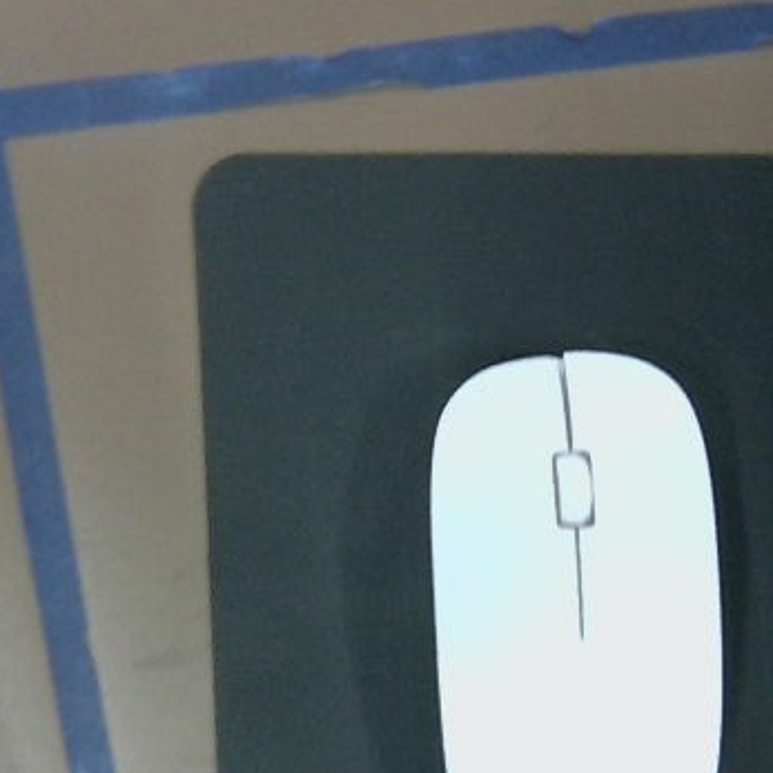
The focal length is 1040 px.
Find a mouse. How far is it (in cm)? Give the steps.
Location: (575, 584)
Edge pixels: (436, 621), (720, 606)
Size in the image = √((720 - 436)² + (621 - 606)²) = 284 px
Real size ≈ 6.1 cm
Distance = focal length × real size / size in the image = 1040 × 6.1 / 284 = 22.3 cm
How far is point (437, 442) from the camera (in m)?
0.219
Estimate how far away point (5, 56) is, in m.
0.215
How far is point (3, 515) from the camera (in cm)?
22.7
